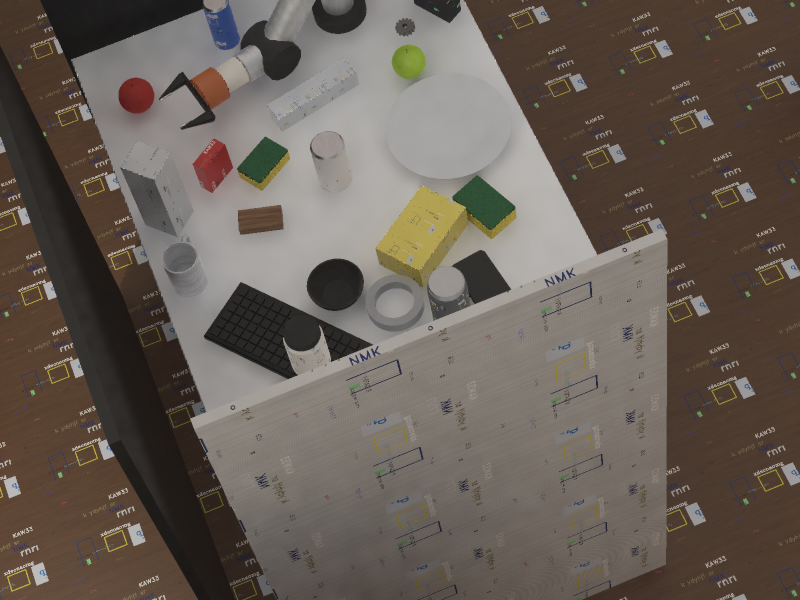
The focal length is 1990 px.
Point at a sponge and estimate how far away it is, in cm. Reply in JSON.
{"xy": [485, 206], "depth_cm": 375.6}
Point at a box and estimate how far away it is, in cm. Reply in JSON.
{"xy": [313, 94], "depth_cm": 392.2}
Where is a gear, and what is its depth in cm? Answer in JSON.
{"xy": [406, 24], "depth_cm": 402.3}
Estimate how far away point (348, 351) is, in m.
3.667
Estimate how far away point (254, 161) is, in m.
3.875
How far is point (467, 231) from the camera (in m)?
3.782
